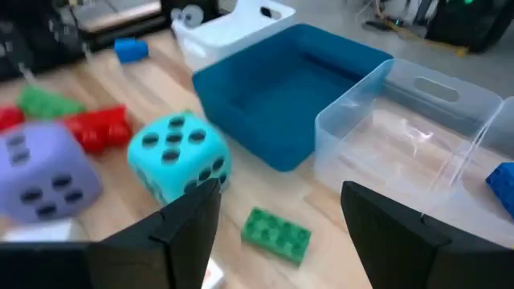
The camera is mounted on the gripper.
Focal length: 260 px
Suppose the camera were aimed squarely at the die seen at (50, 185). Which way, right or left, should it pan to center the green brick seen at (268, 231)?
right
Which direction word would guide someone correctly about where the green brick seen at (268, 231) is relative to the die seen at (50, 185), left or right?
right
